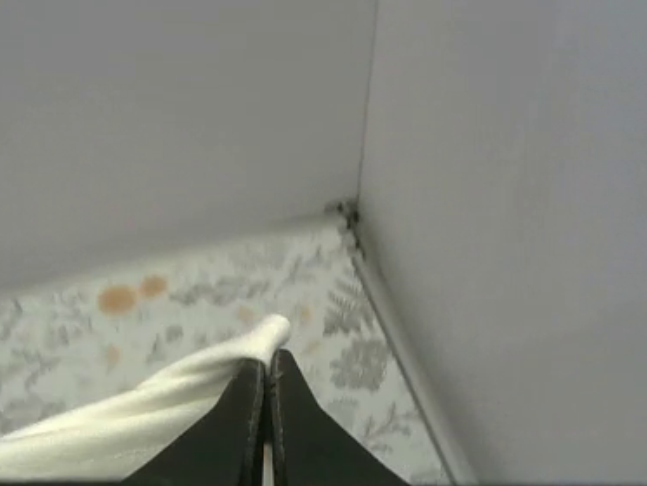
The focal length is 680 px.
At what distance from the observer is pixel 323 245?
75.3 centimetres

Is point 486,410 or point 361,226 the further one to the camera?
point 361,226

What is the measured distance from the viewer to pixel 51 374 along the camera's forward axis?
2.084 feet

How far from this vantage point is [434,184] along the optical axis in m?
0.58

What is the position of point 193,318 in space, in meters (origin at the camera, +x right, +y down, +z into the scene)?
(-0.133, 0.077, 0.684)

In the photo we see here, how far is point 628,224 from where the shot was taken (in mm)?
368

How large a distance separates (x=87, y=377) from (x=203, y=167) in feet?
0.78

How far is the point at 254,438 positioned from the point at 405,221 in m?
0.58

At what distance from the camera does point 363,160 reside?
744mm

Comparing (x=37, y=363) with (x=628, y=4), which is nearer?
(x=628, y=4)

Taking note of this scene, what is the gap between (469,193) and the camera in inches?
20.76

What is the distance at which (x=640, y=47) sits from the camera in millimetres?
335

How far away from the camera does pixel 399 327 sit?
70.0 cm

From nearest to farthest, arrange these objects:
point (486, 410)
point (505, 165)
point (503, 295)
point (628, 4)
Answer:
point (628, 4), point (505, 165), point (503, 295), point (486, 410)

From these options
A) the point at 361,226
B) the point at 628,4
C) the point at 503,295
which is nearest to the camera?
the point at 628,4

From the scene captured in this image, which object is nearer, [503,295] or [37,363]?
[503,295]

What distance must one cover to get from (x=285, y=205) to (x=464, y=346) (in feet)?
0.90

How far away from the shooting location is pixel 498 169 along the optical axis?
482 mm

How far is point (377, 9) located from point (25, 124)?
32.7cm

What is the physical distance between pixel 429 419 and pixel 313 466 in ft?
1.86

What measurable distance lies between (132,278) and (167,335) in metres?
0.09

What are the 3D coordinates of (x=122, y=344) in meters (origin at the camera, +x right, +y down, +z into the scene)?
(-0.200, 0.101, 0.660)

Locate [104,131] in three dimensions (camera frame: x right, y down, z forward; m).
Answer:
(-0.201, -0.102, 0.617)
